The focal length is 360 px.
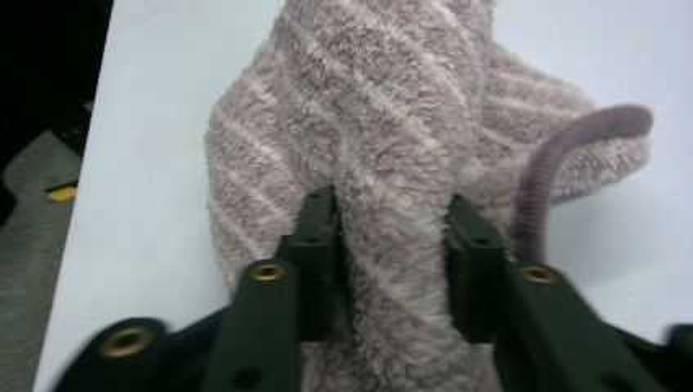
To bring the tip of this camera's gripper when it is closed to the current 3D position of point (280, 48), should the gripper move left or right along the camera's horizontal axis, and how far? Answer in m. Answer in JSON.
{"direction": "left", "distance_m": 0.031}

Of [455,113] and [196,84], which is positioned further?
[196,84]

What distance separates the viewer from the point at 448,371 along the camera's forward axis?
0.078 metres

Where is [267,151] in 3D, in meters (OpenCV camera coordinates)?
(-0.025, -0.014, 0.113)

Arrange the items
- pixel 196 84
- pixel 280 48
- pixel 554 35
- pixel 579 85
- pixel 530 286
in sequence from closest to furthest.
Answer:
pixel 530 286 → pixel 280 48 → pixel 579 85 → pixel 554 35 → pixel 196 84

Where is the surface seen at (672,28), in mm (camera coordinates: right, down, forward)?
(159, -82, 173)

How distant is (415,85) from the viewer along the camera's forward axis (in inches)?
3.19

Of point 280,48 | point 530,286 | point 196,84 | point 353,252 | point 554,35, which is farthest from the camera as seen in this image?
point 196,84

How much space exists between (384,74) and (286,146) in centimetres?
4.2

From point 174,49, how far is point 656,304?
286mm

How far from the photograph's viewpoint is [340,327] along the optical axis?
89mm

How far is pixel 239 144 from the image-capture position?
11.6cm

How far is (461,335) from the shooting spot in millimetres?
77

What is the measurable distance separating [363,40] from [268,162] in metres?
0.047

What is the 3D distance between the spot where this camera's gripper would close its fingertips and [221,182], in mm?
52

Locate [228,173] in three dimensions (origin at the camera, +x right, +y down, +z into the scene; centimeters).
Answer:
(-3.8, -0.7, 11.4)

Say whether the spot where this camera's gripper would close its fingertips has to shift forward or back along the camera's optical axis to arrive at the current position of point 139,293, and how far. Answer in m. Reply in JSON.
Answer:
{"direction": "forward", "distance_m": 0.027}

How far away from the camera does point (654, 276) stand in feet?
0.370

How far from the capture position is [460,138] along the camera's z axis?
0.081 metres

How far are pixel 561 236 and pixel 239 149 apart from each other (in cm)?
11.6

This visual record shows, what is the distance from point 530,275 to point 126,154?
20.0 cm

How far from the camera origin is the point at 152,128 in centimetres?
19.8

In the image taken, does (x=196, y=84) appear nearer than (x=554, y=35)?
No

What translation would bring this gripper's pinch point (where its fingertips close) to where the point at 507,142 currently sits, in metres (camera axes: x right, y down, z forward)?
(0.043, -0.025, 0.003)

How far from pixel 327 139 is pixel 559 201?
0.305ft

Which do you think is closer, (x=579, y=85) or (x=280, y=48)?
(x=280, y=48)

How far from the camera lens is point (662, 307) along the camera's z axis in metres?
0.108
